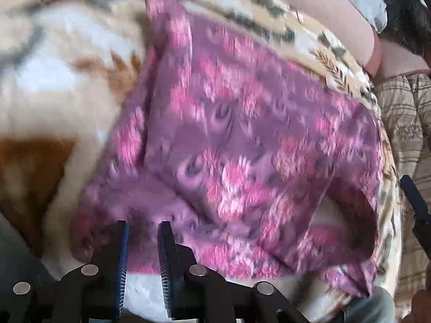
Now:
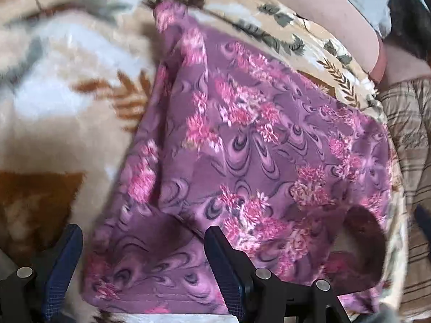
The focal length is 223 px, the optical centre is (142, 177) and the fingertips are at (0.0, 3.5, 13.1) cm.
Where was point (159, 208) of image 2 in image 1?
[145, 167]
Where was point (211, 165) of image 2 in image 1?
[193, 130]
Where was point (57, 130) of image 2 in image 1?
[54, 103]
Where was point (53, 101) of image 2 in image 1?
[51, 77]
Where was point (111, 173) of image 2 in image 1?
[102, 138]
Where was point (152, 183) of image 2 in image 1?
[138, 146]
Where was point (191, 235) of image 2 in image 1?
[175, 194]
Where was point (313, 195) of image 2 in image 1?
[297, 167]
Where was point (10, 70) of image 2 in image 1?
[13, 51]
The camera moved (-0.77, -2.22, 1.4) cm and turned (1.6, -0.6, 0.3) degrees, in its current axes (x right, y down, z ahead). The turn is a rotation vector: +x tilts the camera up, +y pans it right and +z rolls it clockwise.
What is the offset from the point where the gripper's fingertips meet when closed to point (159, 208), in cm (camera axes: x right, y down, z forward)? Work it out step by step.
Match in image 1: (145, 167)
Lens distortion: small
Without the rotation = (145, 167) rotated by (-1.6, 0.6, -0.3) degrees = (147, 173)
Shift in y = 173 - 208 = -35 px
Pixels from centre = 173 - 177 = -4 px
Depth = (focal length * move down - pixels from centre * move ahead) / shift = (223 * (-2.22) - (-4) * 1.4) / (-35) = (-495.06 - (-5.6)) / (-35) = -489.46 / (-35) = 14.0 cm
Right of the camera = (x - centre x) * depth / focal length = (159 - 142) * 14.0 / 223 = 1.1 cm
Down from the camera = (y - centre y) * depth / focal length = (208 - 177) * 14.0 / 223 = 1.9 cm
From the fingertips = (right, down, depth) - fingertips = (1.1, 1.9, 14.0) - (0.0, 3.5, 13.1) = (1.1, -1.6, 0.9) cm
Is that point where the fingertips would close? maybe
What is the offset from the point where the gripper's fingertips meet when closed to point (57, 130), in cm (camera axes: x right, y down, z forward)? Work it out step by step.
Match in image 1: (54, 103)
Lens distortion: too large to triangulate
Estimated depth ≈ 15.5 cm
Right of the camera ≈ -6.3 cm
Down from the camera ≈ -3.5 cm
From the fingertips = (right, down, depth) - fingertips = (-6.3, -3.5, 15.5) - (0.0, 3.5, 13.1) = (-6.3, -7.0, 2.4) cm
Is that point where the fingertips would close? no
